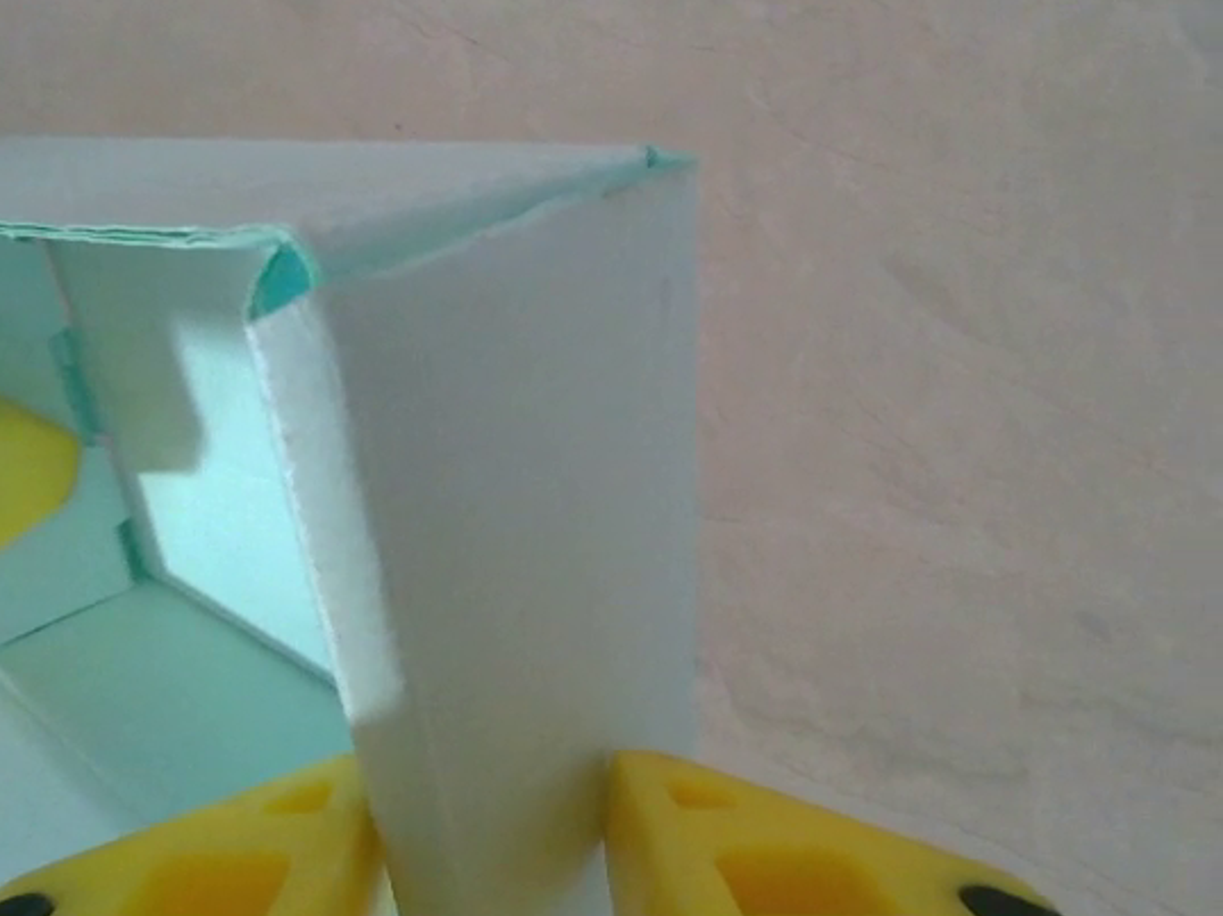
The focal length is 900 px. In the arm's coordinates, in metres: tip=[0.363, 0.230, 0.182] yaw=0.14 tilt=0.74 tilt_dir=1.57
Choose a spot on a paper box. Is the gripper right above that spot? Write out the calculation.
Paper box: pixel (367, 389)
Spot straight below the gripper: (499, 799)
Error right in the image: about -0.014 m
Error up in the image: about 0.030 m
Image right, in the arm's axes = (cos(yaw), sin(yaw)) = (cos(0.14), sin(0.14)) = (0.990, 0.140)
Image up, in the arm's axes = (-sin(yaw), cos(yaw)) = (-0.140, 0.990)
Move = error right * image right + error up * image up = -0.014 * (0.990, 0.140) + 0.030 * (-0.140, 0.990) = (-0.018, 0.028) m
Goal = tip + move = (0.363, 0.230) + (-0.018, 0.028) = (0.345, 0.258) m
Distance to move = sqrt((-0.018)^2 + 0.028^2) = 0.033 m
Lined up (within 0.02 m)? 0.033 >= 0.02, so no
